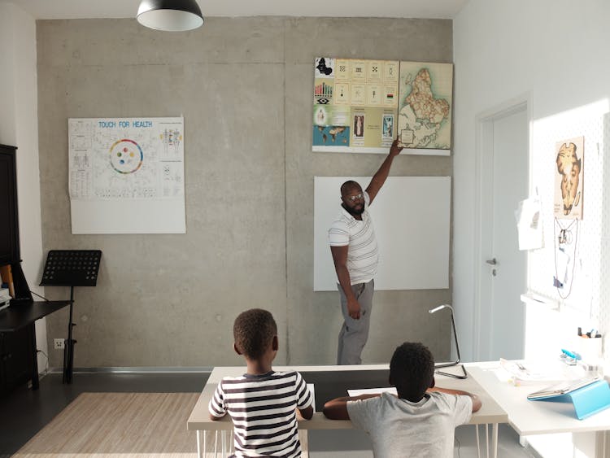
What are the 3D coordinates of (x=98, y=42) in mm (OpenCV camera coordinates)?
(-1766, -1596, 4211)

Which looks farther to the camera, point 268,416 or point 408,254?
point 408,254

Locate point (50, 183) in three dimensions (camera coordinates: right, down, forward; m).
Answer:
(-2.23, -0.40, 4.29)

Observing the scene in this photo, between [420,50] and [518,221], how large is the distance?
6.53 ft

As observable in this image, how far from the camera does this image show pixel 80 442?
314 cm

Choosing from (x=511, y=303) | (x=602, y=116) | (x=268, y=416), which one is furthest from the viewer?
(x=511, y=303)

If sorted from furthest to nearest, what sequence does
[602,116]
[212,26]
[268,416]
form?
[212,26] > [602,116] > [268,416]

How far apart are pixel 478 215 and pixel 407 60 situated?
1495 millimetres

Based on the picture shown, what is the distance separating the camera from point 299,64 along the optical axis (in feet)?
13.9

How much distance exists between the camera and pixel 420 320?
4414mm

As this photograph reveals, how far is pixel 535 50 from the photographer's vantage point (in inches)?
113

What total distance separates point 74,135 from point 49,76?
21.5 inches

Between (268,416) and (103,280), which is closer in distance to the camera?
(268,416)

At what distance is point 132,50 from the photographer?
421 cm

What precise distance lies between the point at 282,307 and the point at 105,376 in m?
1.67

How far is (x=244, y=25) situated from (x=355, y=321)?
265 centimetres

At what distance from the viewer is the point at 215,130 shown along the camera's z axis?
4.25m

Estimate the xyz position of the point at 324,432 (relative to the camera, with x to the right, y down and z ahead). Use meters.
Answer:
(0.13, 1.36, 3.30)

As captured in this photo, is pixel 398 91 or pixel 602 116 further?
pixel 398 91

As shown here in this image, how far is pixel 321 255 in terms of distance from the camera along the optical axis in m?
4.29

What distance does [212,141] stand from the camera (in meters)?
4.26

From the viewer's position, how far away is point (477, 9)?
3.76 meters

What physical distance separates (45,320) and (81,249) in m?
0.73
